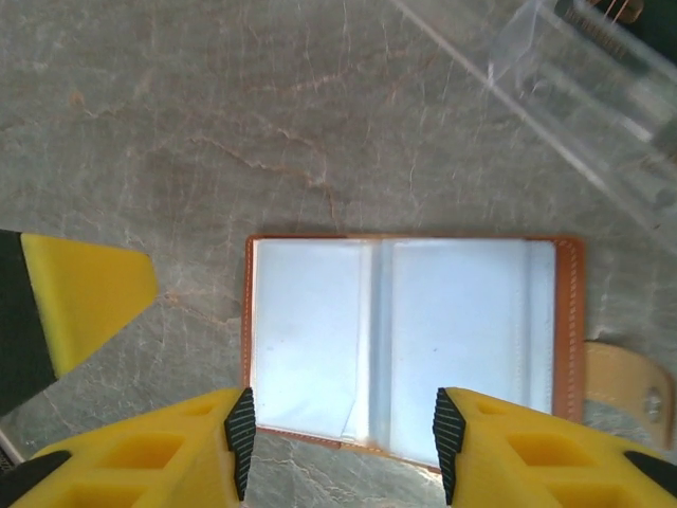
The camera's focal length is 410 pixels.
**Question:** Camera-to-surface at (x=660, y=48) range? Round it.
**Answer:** Depth: 14 cm.

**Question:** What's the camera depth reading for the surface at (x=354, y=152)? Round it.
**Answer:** Approximately 21 cm.

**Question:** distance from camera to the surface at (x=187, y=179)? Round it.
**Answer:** About 26 cm from the camera.

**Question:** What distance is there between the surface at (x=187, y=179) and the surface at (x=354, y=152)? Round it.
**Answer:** Best guess: 11 cm.

